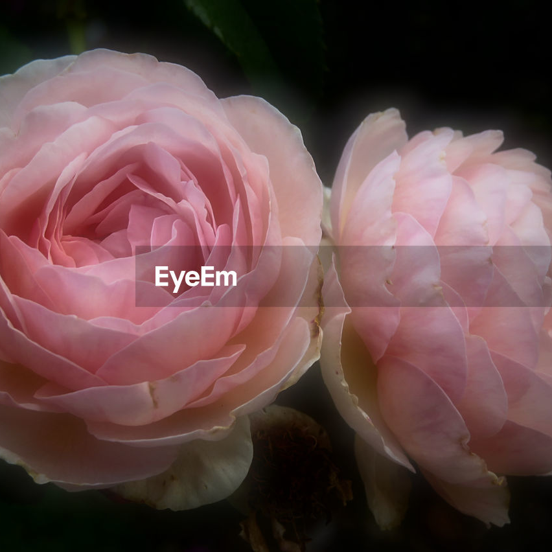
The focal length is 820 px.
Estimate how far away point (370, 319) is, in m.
0.184
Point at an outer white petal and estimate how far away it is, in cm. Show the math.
Pixel: (354, 372)
Edges: (327, 271), (410, 470)
Apparent size = sqrt((410 - 327)^2 + (470 - 271)^2) = 216 px
True size: about 4.8 cm
Depth = focal length * true size / apparent size = 820 * 4.8 / 216 = 18.2 cm
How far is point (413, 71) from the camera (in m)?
0.287
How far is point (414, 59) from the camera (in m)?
0.287
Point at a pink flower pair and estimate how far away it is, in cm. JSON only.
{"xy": [212, 359], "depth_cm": 15.9}
